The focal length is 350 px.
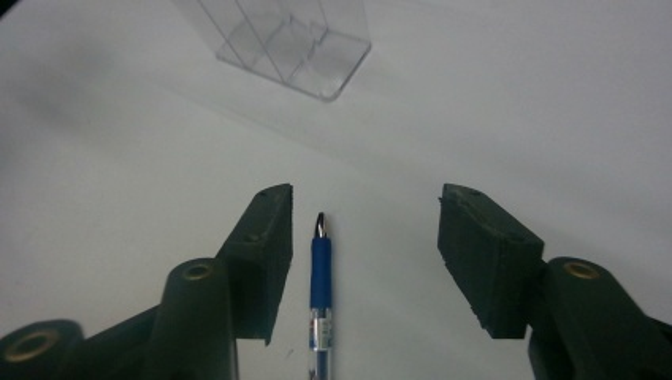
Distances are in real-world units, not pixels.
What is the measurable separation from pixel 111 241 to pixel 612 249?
1.004ft

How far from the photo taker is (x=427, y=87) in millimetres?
226

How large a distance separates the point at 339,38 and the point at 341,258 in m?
0.166

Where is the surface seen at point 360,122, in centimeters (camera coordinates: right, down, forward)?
(1.7, -4.4, 23.0)

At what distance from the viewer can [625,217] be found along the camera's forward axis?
169 millimetres

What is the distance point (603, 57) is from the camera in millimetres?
203

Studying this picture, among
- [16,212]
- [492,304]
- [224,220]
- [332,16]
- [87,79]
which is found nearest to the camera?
[492,304]

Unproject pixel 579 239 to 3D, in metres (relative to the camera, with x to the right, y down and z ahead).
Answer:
(0.122, 0.025, 0.171)

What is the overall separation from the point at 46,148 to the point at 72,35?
14.4cm

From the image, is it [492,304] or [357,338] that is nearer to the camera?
[492,304]

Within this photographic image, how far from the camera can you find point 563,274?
0.066 metres

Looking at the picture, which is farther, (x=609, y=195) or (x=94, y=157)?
(x=94, y=157)

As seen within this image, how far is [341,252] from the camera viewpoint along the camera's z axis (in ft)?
0.655

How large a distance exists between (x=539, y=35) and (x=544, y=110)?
56mm

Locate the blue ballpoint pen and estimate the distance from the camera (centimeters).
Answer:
(322, 295), 18.7 centimeters

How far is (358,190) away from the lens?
0.211m

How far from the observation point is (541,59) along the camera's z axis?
0.212 metres

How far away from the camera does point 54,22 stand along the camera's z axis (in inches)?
15.18
